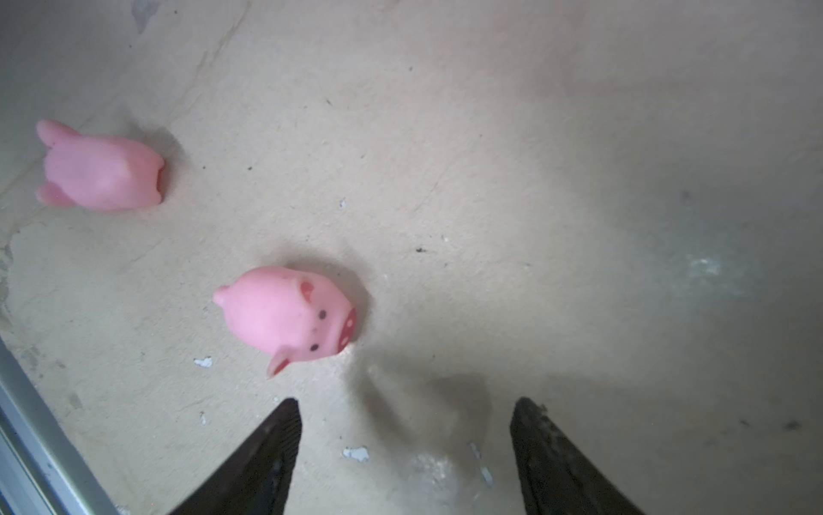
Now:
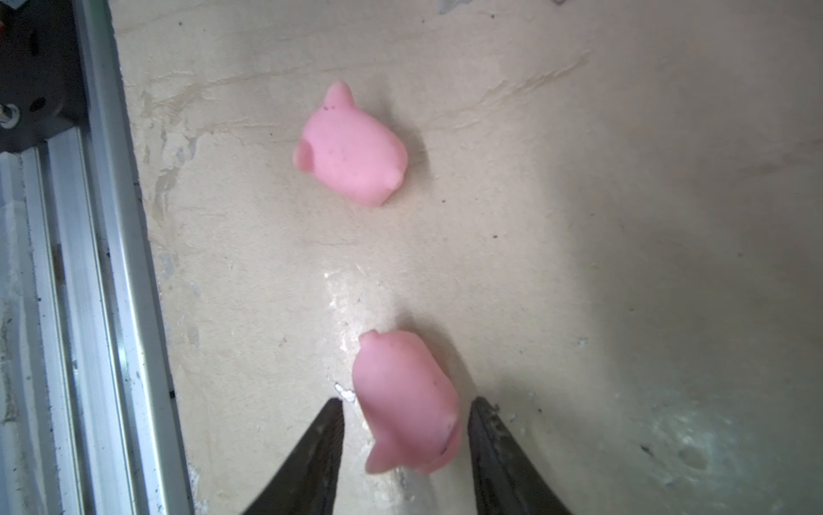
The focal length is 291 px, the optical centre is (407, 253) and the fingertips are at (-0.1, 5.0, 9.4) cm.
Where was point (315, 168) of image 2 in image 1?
[71, 198]
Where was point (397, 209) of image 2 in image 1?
[176, 195]
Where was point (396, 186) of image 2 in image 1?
[130, 172]
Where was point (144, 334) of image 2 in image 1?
[42, 429]
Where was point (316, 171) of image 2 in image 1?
[74, 200]
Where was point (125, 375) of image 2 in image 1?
[42, 473]
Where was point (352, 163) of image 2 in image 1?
[89, 175]
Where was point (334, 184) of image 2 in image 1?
[91, 202]
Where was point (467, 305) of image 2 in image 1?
[255, 233]
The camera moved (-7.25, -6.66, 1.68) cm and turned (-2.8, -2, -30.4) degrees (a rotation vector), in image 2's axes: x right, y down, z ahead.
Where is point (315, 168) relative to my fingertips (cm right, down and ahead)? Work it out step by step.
Match in image 1: (71, 198)
Lens distortion: small
Without the rotation = (71, 198) rotated by (2.8, 2, 30.4) degrees = (161, 27)
Shift in x = 161 - 315 = -154 px
Pixels from centre = 161 - 407 = -246 px
Depth = (focal length · move right - pixels from centre · move ahead) / shift = (291 · (-7.25) - (-246) · 1.68) / (-154) = (-2109.75 - (-413.28)) / (-154) = -1696.47 / (-154) = 11.0 cm
Right of the camera ≈ -3.5 cm
Down from the camera ≈ -3.0 cm
Offset = (right, down, depth) - fingertips = (-3.5, -3.0, 11.0) - (-0.1, 5.0, 9.4) = (-3.4, -8.0, 1.6) cm
Would the fingertips close on that exact spot? no
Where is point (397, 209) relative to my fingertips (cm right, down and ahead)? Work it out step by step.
Match in image 1: (176, 195)
Lens distortion: small
Without the rotation = (176, 195) rotated by (2.8, 2, 30.4) degrees = (251, 76)
Shift in x = 251 - 397 = -146 px
Pixels from centre = 251 - 407 = -156 px
Depth = (focal length · move right - pixels from centre · move ahead) / shift = (291 · (-7.25) - (-156) · 1.68) / (-146) = (-2109.75 - (-262.08)) / (-146) = -1847.67 / (-146) = 12.7 cm
Right of the camera = (x - centre x) · depth / focal length = (397 - 407) · 12.7 / 291 = -0.4 cm
Down from the camera = (y - centre y) · depth / focal length = (209 - 253) · 12.7 / 291 = -1.9 cm
Offset = (right, down, depth) - fingertips = (-0.4, -1.9, 12.7) - (-0.1, 5.0, 9.4) = (-0.3, -6.9, 3.3) cm
Would the fingertips close on that exact spot? no
